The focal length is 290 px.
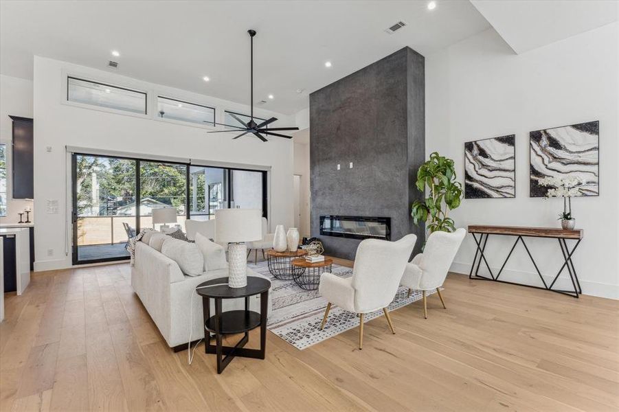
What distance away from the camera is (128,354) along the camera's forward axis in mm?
2287

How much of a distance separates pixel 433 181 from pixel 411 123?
110 cm

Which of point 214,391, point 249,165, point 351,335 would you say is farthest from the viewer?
point 249,165

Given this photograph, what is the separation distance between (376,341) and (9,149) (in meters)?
7.76

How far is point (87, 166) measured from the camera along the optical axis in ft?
18.7

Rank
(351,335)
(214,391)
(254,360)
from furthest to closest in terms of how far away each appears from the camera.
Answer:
1. (351,335)
2. (254,360)
3. (214,391)

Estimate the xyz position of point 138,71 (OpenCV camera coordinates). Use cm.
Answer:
(-340, -268, 568)

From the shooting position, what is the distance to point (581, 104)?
3766 mm

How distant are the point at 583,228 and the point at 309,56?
4964 millimetres

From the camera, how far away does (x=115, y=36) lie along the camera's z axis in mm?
4562

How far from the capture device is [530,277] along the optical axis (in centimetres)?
419

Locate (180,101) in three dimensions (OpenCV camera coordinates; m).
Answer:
(-3.02, -2.43, 6.69)

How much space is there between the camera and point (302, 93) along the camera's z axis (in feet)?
22.9

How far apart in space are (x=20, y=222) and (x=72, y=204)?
1.36 meters

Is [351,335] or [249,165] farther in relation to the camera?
[249,165]

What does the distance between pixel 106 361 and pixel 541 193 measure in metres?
5.35

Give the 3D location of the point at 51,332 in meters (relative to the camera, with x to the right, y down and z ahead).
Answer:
(-2.42, 1.19, 2.68)

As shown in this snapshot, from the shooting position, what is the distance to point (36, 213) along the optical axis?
513cm

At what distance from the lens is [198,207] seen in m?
7.02

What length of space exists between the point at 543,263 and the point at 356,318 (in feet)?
10.2

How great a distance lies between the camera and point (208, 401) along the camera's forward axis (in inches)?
68.4

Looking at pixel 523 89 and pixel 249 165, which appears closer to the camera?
pixel 523 89
